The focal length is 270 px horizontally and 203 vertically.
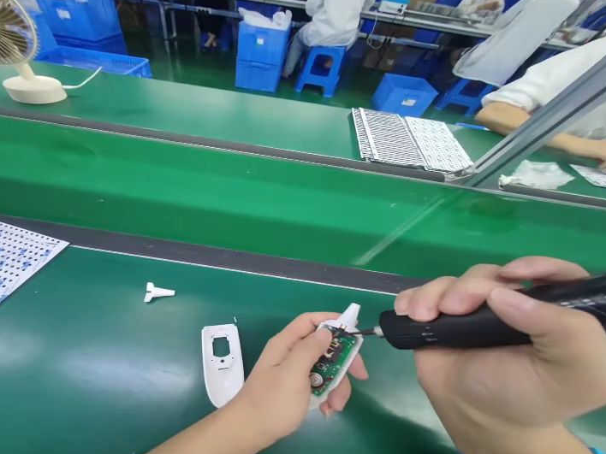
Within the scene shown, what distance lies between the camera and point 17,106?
532 mm

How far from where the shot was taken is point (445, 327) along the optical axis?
0.541ft

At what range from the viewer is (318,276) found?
34.8cm

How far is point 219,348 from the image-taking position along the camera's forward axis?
0.25 m

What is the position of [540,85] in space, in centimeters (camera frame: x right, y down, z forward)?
(57.2, -45.3, 84.2)

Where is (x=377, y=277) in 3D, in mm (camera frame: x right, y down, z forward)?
(98, 93, 382)

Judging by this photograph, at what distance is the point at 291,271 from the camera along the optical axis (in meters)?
0.34

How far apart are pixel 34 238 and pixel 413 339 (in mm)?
428

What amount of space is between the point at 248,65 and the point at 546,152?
2.39 m

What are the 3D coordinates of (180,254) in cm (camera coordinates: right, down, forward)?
(-15.8, 4.7, 31.8)

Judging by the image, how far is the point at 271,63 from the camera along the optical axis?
2443 millimetres

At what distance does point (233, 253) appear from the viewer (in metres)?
0.34

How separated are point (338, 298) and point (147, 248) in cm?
26.0

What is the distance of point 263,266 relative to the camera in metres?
0.34

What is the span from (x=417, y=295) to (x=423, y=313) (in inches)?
0.62

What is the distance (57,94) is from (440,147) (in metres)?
0.88

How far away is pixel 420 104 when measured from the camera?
264.6 cm
